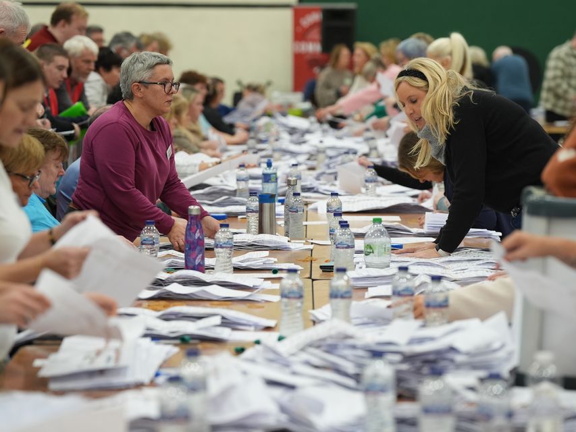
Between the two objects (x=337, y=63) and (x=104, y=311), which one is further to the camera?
(x=337, y=63)

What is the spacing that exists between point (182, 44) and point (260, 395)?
948 inches

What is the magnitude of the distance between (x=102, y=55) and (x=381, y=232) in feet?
27.2

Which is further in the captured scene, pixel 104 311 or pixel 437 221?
pixel 437 221

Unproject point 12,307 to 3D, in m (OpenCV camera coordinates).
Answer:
(-0.56, 0.19, 3.68)

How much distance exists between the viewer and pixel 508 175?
22.0 feet

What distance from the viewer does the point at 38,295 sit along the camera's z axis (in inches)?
149

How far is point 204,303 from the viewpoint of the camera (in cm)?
563

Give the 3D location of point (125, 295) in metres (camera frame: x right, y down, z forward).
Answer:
(-0.41, 0.20, 4.56)

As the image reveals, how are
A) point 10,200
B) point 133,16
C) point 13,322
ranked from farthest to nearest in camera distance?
point 133,16 > point 10,200 > point 13,322

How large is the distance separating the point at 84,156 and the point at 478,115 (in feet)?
6.10

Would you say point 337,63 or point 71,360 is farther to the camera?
point 337,63

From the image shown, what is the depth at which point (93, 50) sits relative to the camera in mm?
13346

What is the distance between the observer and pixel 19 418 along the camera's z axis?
3.45 meters

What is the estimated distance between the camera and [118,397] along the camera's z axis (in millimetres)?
3862

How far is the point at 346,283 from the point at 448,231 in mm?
1784

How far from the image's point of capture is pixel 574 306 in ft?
13.1

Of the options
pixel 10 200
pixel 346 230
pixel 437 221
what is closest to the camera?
pixel 10 200

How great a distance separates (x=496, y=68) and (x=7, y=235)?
58.6 feet

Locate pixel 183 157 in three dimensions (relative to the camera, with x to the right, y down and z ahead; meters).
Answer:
(-0.66, -0.37, 11.36)

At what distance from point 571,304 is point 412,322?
0.59 meters

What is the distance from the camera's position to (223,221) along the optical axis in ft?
28.3

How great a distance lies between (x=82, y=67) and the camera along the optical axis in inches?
528
